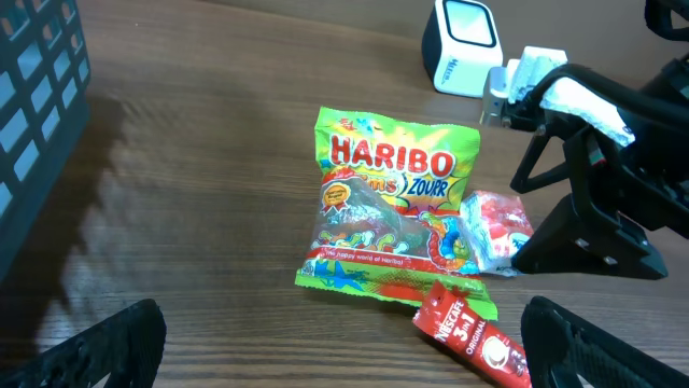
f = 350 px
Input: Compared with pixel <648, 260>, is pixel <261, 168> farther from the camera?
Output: yes
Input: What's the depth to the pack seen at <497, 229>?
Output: ~27.5 centimetres
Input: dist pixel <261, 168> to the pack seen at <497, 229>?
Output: ~20.5 centimetres
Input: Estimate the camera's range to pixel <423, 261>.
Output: ~24.0 centimetres
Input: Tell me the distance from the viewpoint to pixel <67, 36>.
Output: ~23.8 centimetres
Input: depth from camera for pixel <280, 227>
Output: ~27.4 centimetres
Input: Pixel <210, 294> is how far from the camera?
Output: ~22.6 centimetres
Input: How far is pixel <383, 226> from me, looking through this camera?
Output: ~24.9 centimetres
